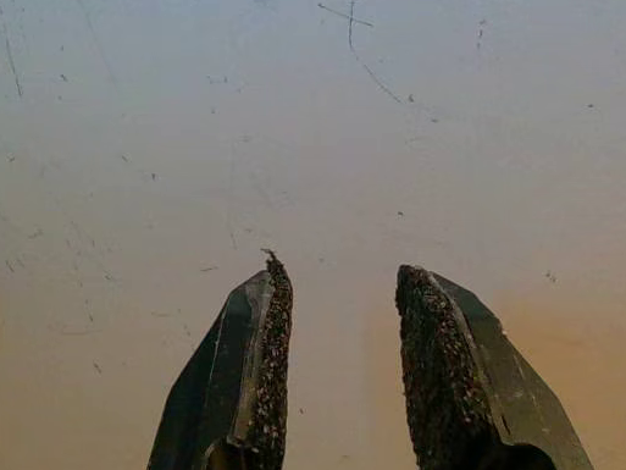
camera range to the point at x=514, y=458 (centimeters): 7.2
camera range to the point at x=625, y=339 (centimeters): 21.2
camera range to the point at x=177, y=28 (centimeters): 19.6
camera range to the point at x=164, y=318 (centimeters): 25.1
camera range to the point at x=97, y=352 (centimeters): 26.8
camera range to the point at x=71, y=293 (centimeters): 25.6
